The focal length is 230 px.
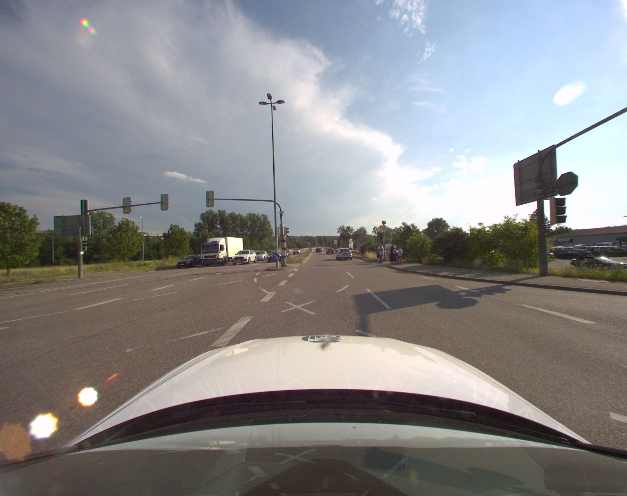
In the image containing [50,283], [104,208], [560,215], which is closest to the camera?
[560,215]

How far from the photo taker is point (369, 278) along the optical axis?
11616 mm

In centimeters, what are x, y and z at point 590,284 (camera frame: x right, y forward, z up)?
(965, 830, -132)

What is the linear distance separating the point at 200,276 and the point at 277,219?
6293 millimetres

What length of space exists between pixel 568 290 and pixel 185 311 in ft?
39.5

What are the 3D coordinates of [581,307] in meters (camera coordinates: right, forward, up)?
(6.24, 5.55, -1.42)

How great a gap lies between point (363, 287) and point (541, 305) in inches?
193

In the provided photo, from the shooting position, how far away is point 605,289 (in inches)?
302

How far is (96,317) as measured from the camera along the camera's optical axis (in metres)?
5.51

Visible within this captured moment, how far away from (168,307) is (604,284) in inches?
561

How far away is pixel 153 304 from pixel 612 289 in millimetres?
14258

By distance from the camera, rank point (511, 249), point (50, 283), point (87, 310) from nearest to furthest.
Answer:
point (87, 310)
point (511, 249)
point (50, 283)

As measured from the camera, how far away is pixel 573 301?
6287 mm

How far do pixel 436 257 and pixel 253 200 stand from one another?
14.8 m

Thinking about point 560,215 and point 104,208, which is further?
point 104,208

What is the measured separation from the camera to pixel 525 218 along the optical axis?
13481 millimetres

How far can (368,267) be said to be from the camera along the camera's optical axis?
17.6m

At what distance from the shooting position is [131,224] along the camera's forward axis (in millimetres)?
42423

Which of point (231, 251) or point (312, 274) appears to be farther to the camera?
point (231, 251)

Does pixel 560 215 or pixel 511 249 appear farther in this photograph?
pixel 511 249

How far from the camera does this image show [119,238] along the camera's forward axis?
3978cm

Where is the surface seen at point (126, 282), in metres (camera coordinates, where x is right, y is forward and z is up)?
(-11.40, 13.97, -2.11)

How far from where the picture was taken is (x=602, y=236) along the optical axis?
77230mm
